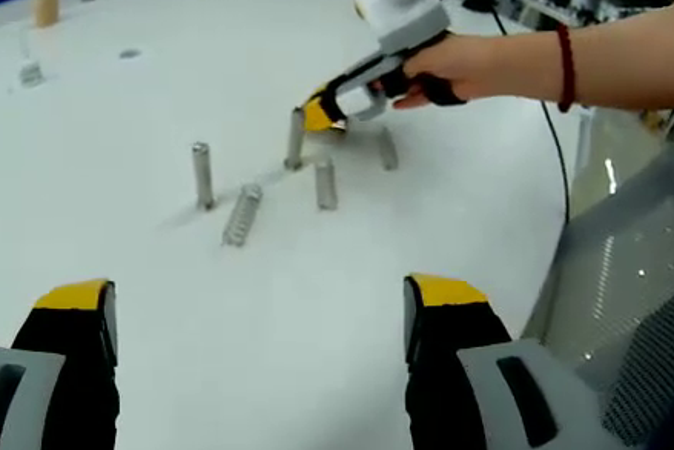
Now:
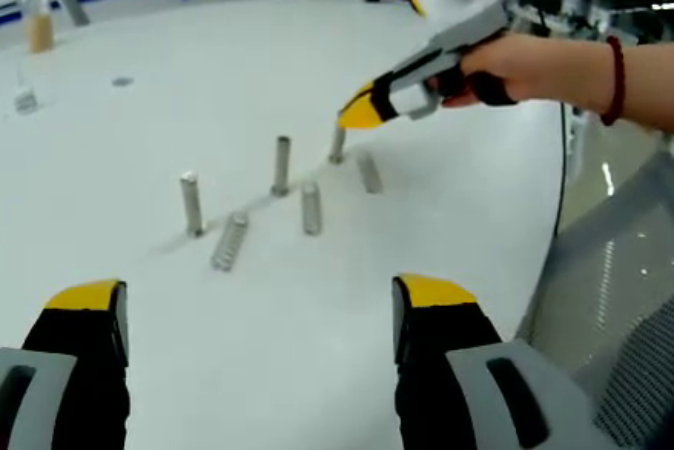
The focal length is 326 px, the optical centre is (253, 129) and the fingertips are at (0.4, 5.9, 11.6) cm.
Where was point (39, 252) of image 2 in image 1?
[40, 230]
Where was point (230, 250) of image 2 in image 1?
[242, 225]
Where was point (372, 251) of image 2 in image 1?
[386, 230]
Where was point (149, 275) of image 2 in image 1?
[156, 251]
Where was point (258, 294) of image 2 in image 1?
[270, 270]
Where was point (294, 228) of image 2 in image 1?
[307, 203]
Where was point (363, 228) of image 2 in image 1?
[378, 205]
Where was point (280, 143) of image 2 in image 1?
[294, 114]
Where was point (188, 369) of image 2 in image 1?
[195, 350]
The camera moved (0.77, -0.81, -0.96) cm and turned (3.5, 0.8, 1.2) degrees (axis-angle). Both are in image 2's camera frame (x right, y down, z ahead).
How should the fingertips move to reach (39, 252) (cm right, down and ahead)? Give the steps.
In image 1: (40, 230)
Lens distortion: too large to triangulate
Depth by eye ≈ 21.9 cm
Right of the camera ≈ -18.3 cm
Down from the camera ≈ 10.5 cm
Offset = (right, down, depth) − fingertips = (-18.3, 10.5, 21.9) − (0.4, 5.9, 11.6) = (-18.7, 4.6, 10.3) cm
Between the fingers? no
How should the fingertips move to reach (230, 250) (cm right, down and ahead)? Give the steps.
In image 1: (242, 225)
Lens distortion: small
With the camera's turn undone = (242, 225) rotated by (-3.5, -0.8, -1.2) degrees = (239, 247)
Disparity in x = 239 − 230 = 9 px, too small to triangulate
Depth by eye ≈ 23.8 cm
Right of the camera ≈ -1.8 cm
Down from the camera ≈ 9.3 cm
Offset = (right, down, depth) − fingertips = (-1.8, 9.3, 23.8) − (0.4, 5.9, 11.6) = (-2.2, 3.4, 12.2) cm
Between the fingers? no
